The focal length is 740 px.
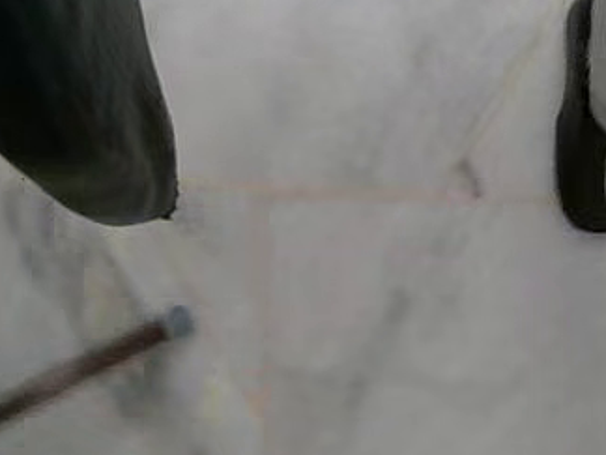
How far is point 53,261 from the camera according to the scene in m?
0.740

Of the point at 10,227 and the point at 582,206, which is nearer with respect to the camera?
the point at 582,206

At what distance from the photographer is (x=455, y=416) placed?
609 millimetres

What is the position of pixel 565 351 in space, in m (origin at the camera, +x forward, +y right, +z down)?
(0.590, 0.217, 0.103)

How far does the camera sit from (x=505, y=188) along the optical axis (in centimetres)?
61.4

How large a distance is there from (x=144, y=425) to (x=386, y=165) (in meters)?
0.328

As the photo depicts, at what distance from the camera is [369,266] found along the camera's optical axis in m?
0.639

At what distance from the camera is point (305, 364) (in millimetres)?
648

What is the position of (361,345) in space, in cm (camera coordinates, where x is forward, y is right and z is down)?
(63.5, 5.1, 10.3)

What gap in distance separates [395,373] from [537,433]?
0.422 feet

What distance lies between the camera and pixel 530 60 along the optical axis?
618 mm

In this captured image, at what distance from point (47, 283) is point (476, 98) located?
0.439m

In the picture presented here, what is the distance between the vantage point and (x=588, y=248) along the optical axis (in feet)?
1.948

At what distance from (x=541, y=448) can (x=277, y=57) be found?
40.7cm

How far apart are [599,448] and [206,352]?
1.147ft

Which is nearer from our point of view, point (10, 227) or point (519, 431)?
point (519, 431)

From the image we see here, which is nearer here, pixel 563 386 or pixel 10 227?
pixel 563 386

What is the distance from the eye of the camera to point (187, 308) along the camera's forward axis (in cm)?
68.0

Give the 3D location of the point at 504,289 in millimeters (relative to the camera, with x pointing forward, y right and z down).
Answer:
(607, 168, 52)

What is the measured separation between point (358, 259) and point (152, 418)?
246mm

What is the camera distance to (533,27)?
0.619 metres
